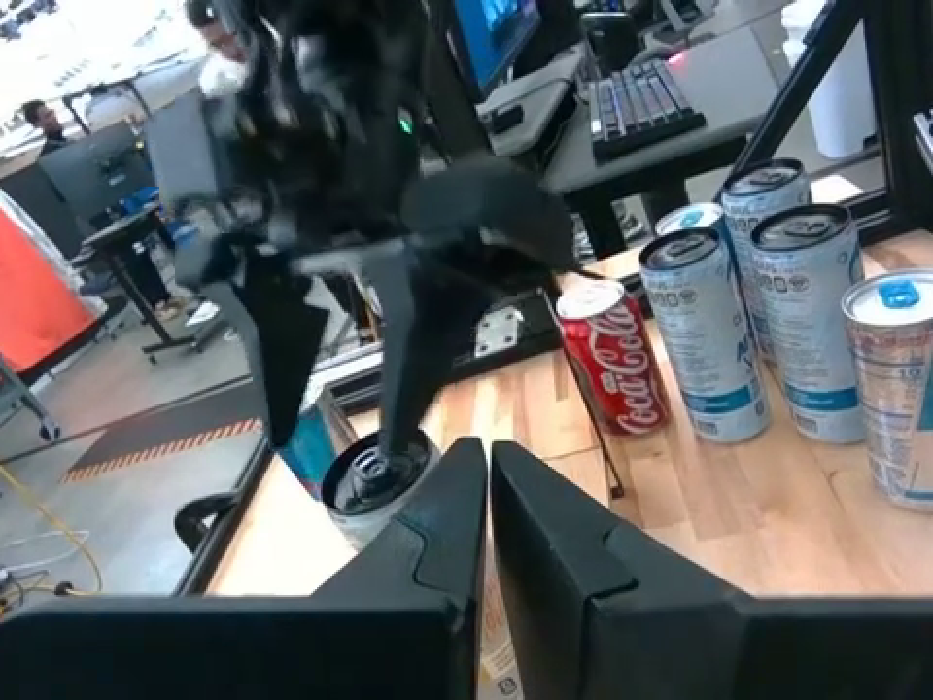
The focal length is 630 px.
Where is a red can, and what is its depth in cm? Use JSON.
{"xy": [607, 343], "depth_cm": 47.2}
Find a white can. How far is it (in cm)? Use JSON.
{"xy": [805, 242], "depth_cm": 36.3}
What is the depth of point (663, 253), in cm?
42.9
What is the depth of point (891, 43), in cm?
50.8
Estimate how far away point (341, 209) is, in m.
0.241
